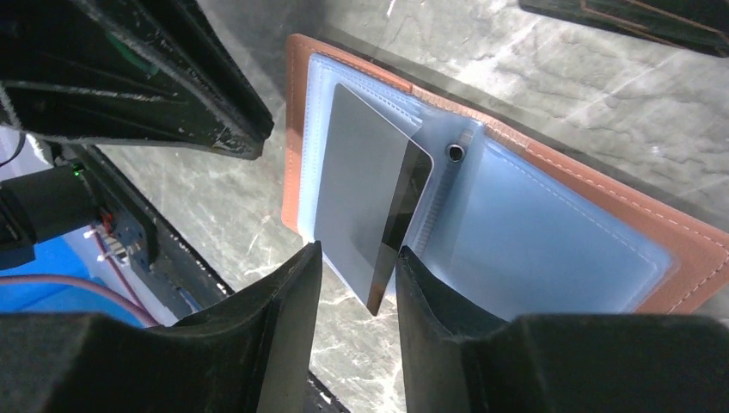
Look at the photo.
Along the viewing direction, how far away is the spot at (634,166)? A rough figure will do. Depth: 11 cm.
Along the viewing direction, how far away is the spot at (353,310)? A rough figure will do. Depth: 21 cm.
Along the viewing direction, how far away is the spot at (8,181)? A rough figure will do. Depth: 32 cm.
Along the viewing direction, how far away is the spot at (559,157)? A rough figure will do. Depth: 11 cm.
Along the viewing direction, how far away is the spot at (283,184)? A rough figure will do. Depth: 21 cm.
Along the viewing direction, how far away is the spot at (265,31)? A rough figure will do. Depth: 17 cm.
